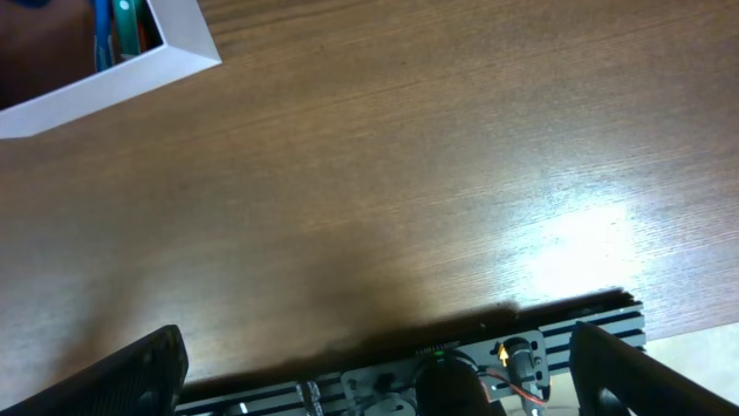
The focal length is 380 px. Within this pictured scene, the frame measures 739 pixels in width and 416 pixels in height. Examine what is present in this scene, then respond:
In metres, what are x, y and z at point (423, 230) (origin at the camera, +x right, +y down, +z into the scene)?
(0.051, 0.021, 0.362)

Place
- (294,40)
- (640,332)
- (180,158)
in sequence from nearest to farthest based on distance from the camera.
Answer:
1. (294,40)
2. (180,158)
3. (640,332)

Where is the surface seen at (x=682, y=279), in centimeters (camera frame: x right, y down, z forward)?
(30.9, 7.1, 37.3)

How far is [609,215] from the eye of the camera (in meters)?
0.36

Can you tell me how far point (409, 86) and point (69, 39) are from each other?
11.51 inches

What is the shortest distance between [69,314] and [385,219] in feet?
1.11

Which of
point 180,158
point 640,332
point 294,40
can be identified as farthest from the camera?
point 640,332

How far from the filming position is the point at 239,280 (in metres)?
0.38

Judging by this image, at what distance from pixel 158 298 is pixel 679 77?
1.725ft

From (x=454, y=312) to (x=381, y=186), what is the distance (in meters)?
0.15

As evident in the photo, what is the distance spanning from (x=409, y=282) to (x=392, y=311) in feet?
0.11

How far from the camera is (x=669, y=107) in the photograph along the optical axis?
333mm

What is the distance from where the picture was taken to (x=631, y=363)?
2.88 inches

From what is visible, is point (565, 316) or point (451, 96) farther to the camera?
point (565, 316)

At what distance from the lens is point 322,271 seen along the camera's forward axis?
37.3 centimetres

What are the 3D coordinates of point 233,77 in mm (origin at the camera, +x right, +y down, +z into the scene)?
(-118, -113, 328)

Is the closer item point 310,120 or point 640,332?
point 310,120

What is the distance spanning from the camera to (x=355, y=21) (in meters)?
0.32

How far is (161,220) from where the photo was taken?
360mm

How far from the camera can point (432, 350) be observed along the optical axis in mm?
367

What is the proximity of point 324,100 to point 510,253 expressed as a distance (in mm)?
226

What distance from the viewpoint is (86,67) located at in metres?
0.32

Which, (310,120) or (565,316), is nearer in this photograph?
(310,120)
